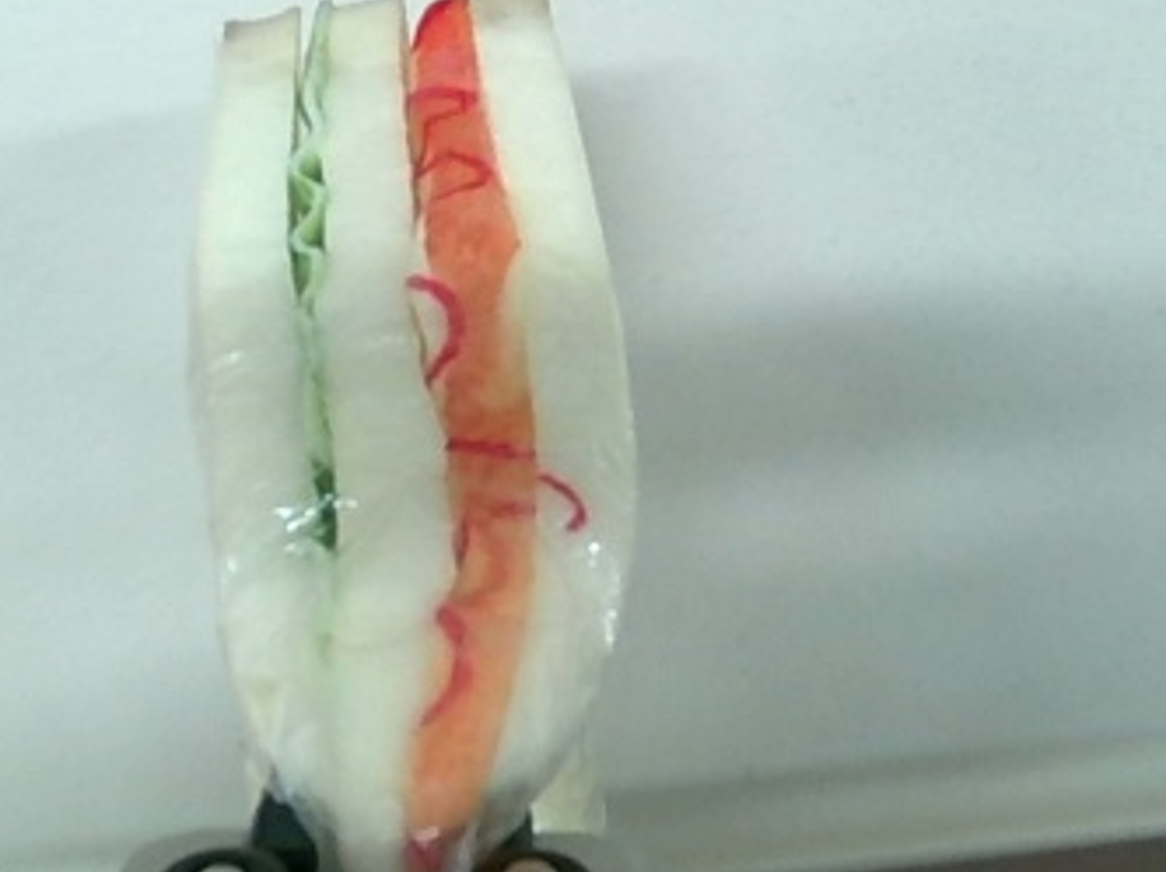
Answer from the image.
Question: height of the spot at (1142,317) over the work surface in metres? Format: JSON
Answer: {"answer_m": 0.000}

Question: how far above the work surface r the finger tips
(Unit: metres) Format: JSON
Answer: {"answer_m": 0.119}

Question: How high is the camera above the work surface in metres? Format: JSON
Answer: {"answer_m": 0.271}

